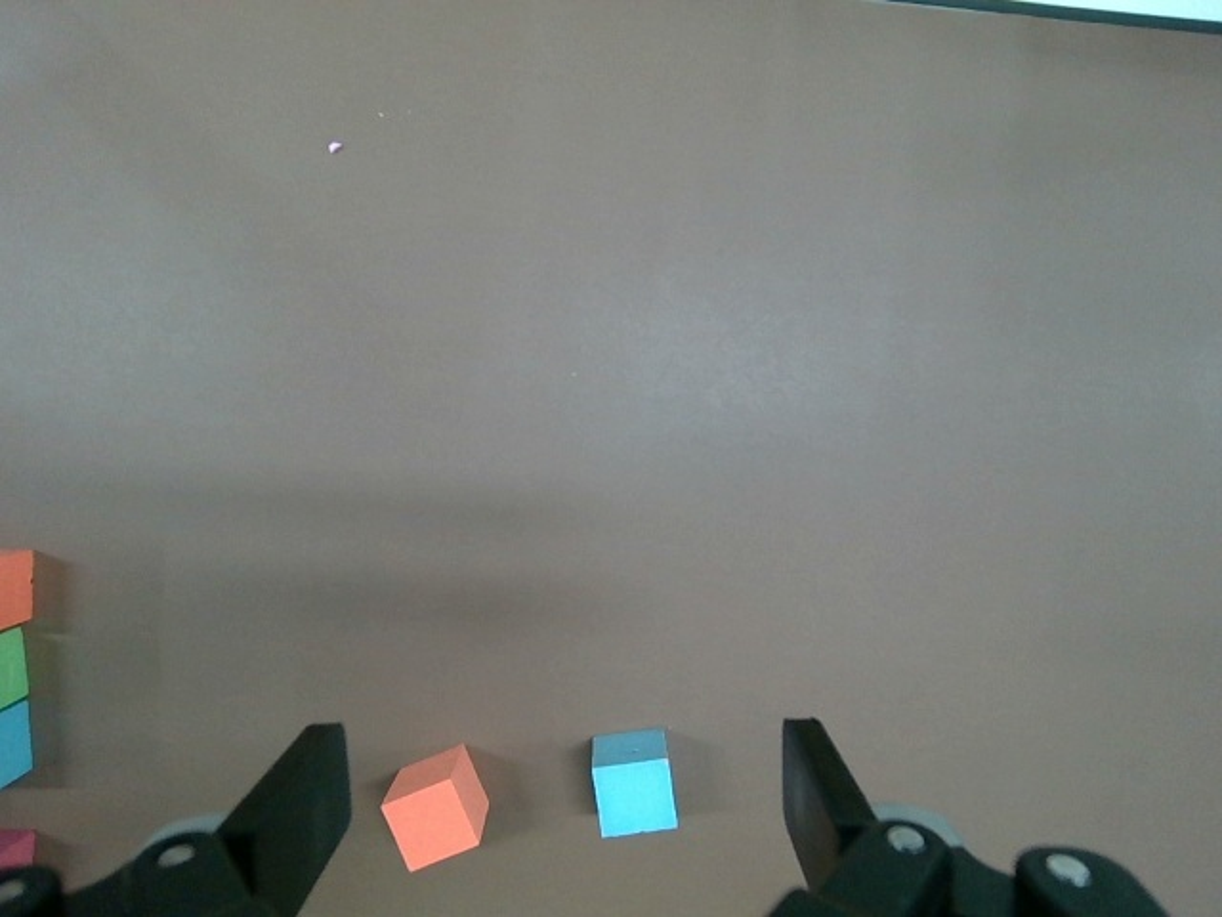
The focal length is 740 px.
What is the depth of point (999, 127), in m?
0.606
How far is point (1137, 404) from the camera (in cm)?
62.4
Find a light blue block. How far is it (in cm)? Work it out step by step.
Location: (634, 791)
Endpoints: (626, 732), (640, 832)
Apparent size = √((640 − 626)² + (832 − 732)²) = 101 px
Physical size ≈ 7.8 cm
Depth = focal length × physical size ÷ apparent size = 740 × 7.8 ÷ 101 = 57.1 cm
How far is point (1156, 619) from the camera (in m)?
0.637
